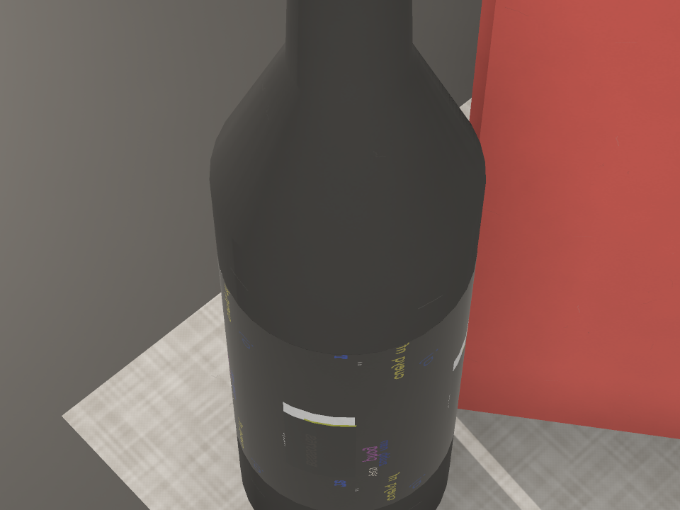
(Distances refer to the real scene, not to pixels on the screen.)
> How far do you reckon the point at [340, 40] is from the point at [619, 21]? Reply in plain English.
About 85 millimeters.
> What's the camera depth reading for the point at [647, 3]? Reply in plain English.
It's about 455 millimeters away.
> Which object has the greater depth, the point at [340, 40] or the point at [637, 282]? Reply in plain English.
The point at [637, 282] is the farther one.
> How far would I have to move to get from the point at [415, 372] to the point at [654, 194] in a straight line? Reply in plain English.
They're about 88 millimeters apart.
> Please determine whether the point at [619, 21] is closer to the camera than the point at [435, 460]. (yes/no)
yes
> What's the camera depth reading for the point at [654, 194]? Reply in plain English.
That's 525 millimeters.
